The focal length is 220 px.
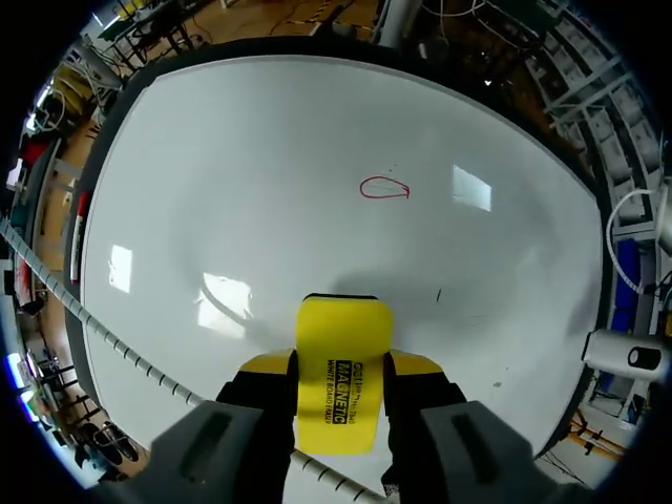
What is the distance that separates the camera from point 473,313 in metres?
0.171

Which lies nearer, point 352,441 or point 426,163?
point 352,441

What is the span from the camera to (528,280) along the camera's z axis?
177mm

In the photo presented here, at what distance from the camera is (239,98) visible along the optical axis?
17.0cm

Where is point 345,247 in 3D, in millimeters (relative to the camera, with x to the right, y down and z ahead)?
(4, -7, 168)

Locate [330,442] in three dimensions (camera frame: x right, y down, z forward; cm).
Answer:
(-0.6, 10.6, 9.3)

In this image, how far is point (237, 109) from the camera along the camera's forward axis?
169 millimetres

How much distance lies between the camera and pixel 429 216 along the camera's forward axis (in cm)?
17.3

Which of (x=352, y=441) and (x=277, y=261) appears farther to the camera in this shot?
(x=277, y=261)

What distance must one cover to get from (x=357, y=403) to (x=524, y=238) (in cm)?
22.9

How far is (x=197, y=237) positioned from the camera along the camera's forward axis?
161mm

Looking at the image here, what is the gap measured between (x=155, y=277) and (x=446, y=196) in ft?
0.921

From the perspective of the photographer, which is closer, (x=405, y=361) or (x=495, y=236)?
(x=405, y=361)

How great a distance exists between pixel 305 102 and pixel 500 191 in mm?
217

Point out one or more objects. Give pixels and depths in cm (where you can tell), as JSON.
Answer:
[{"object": "eraser", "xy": [341, 363], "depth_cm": 9.9}, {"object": "red ring", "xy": [383, 189]}]

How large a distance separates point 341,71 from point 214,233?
8.31 inches

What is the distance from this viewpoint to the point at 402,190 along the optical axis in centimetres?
17.3

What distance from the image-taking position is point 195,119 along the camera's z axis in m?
0.166
